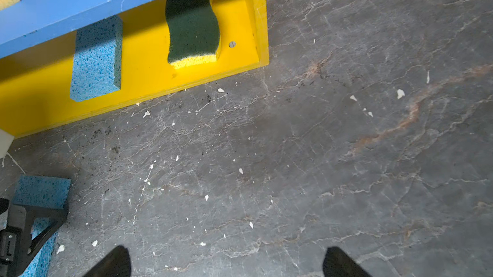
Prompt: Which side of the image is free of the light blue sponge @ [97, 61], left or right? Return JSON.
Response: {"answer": "right"}

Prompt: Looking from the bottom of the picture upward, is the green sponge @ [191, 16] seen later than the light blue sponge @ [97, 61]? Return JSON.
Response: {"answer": "yes"}

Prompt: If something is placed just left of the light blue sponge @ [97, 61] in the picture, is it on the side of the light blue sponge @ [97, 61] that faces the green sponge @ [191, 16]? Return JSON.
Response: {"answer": "no"}

